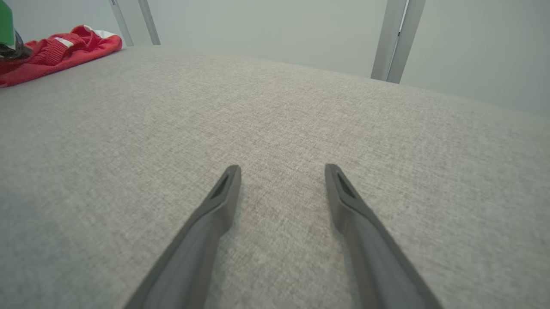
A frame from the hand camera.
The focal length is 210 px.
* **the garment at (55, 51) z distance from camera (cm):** 31
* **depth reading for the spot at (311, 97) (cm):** 19
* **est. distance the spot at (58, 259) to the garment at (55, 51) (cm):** 38
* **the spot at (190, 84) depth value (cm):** 23
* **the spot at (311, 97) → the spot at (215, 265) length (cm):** 15
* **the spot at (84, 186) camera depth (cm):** 12
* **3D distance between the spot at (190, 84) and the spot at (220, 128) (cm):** 11
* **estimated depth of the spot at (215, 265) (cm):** 8
